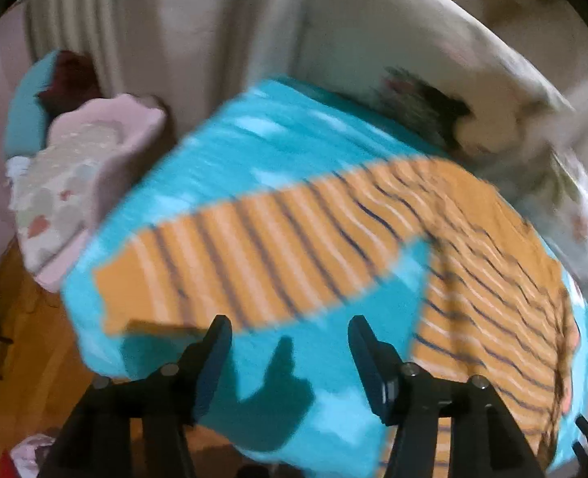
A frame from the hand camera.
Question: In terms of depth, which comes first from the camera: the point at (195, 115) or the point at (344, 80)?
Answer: the point at (344, 80)

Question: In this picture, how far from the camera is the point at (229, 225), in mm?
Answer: about 231 mm

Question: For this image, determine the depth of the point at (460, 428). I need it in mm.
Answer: about 47 mm

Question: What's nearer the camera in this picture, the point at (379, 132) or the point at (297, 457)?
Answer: the point at (297, 457)

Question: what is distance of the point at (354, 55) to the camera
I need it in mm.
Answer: about 299 mm

